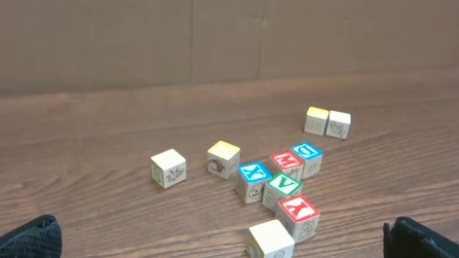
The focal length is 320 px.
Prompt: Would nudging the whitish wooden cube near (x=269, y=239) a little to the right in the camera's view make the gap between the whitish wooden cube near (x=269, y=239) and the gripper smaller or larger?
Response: larger

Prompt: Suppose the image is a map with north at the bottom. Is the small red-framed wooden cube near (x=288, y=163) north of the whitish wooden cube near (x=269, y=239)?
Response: no

